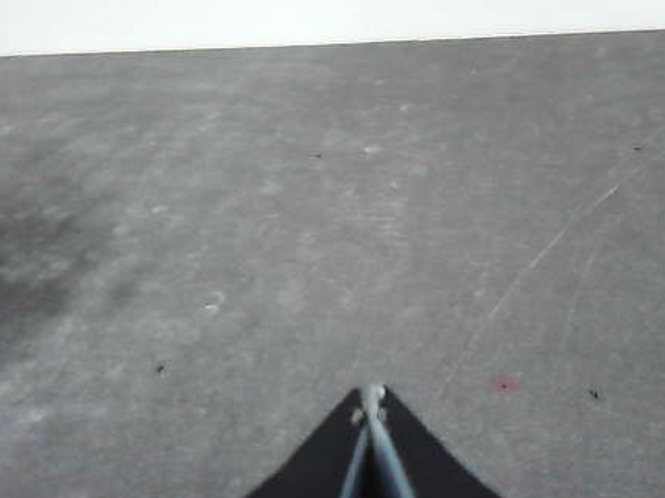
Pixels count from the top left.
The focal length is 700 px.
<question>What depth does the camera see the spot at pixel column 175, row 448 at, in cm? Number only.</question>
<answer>28.9</answer>
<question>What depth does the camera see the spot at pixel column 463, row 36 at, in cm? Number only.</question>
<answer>73.6</answer>
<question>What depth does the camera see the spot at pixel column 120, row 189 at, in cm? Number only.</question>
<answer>50.4</answer>
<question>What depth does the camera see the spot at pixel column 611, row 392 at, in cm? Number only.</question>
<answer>28.5</answer>
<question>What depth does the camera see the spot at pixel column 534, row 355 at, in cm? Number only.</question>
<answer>30.9</answer>
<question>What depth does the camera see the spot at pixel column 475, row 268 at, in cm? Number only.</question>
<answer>37.3</answer>
